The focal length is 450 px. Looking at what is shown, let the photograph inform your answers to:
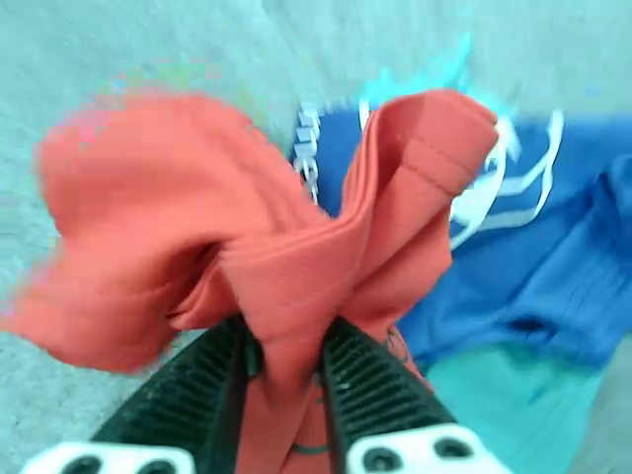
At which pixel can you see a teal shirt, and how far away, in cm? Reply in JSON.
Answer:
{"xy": [504, 400], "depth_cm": 23.4}

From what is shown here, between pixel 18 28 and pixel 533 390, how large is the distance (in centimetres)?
35.6

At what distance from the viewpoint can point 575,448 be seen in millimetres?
241

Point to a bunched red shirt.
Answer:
[197, 227]

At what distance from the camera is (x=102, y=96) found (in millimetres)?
264

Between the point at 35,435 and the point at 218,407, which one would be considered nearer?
the point at 218,407

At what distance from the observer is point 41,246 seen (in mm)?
258

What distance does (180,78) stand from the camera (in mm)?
265

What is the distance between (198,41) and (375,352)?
22.8cm

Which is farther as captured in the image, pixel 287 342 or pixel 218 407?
pixel 287 342

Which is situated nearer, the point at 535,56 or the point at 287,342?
the point at 287,342

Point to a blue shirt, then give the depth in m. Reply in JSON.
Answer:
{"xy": [562, 266], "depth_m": 0.231}

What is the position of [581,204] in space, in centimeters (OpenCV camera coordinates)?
(15.4, -1.6, 25.3)

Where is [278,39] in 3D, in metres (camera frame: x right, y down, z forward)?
(-0.016, -0.114, 0.266)

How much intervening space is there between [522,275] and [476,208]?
1.66 inches

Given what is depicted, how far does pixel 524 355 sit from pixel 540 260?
51mm

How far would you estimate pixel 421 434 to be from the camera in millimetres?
76

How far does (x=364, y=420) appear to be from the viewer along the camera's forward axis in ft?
0.278

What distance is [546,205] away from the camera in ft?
0.826

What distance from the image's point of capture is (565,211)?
9.94 inches
